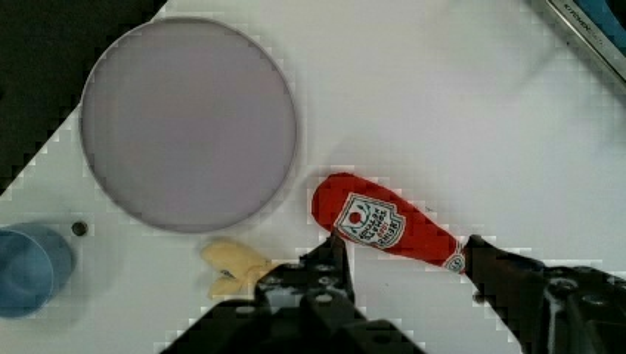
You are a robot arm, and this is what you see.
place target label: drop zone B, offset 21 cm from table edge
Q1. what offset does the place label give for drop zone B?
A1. 21 cm

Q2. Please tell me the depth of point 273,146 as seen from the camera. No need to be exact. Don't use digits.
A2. Twenty-one inches.

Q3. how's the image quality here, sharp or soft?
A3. It's a bit soft, with blocky compression marks around the edges of things.

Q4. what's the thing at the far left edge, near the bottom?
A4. It's a blue cup.

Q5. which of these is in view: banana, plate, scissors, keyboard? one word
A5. Plate

